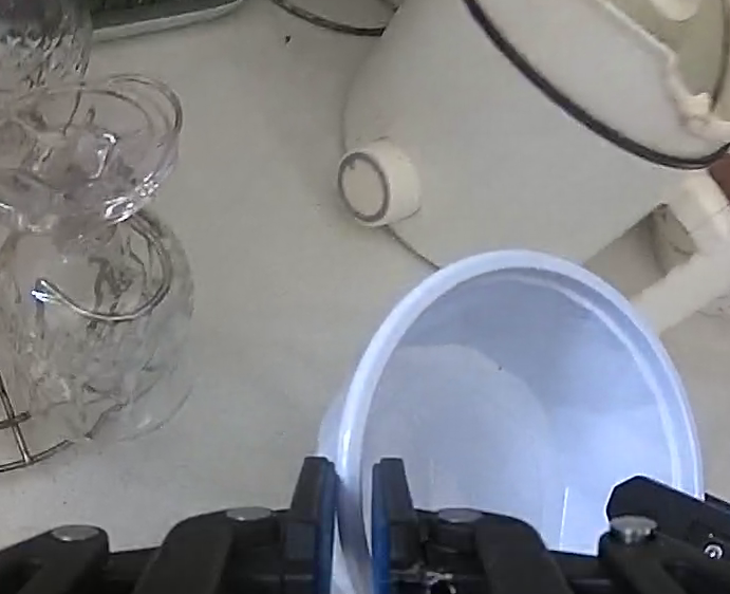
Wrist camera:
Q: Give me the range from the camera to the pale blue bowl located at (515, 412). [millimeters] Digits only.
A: 229
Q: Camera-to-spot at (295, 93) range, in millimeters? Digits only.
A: 440
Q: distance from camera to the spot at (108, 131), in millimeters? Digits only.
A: 213
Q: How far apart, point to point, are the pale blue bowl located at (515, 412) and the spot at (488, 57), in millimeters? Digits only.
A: 160
